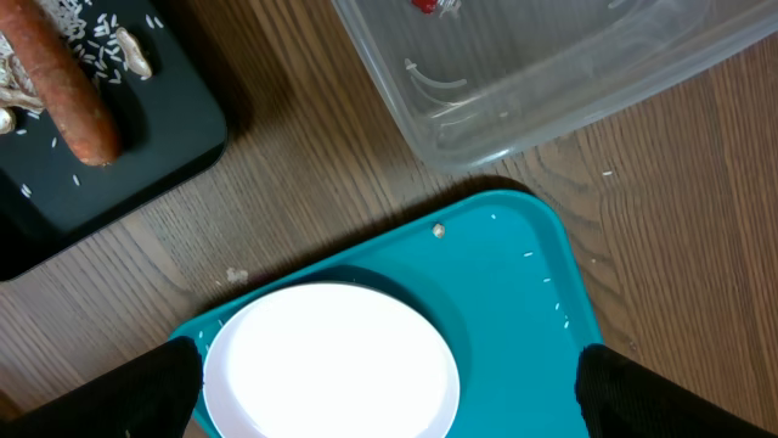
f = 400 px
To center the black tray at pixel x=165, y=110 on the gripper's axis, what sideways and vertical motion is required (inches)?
5.4 inches to the left / 1.1 inches up
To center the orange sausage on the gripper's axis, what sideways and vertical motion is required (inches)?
6.8 inches to the left / 1.3 inches up
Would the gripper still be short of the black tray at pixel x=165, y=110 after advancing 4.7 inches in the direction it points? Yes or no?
yes
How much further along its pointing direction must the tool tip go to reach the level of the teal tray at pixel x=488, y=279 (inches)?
6.5 inches
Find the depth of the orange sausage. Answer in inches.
8.5 inches
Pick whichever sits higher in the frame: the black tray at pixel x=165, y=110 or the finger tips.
the black tray at pixel x=165, y=110
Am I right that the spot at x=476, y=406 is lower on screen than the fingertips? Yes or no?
yes
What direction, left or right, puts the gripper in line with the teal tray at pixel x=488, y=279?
right
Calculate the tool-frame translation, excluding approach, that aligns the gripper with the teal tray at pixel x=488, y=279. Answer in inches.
2.7 inches to the right / 3.6 inches down
